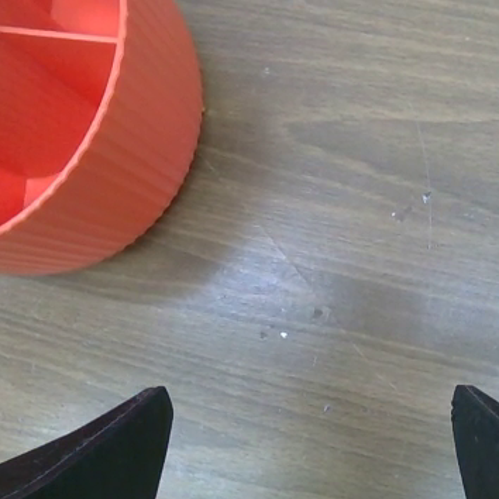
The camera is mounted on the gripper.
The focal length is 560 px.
Query: Before grasping the orange-red organiser at (40, 106), does the gripper need to go left? Return a boolean.
Result: true
Query: remaining fingertip advance to the orange-red organiser at (40, 106)? No need to be exact.
Result: approx. 11 centimeters
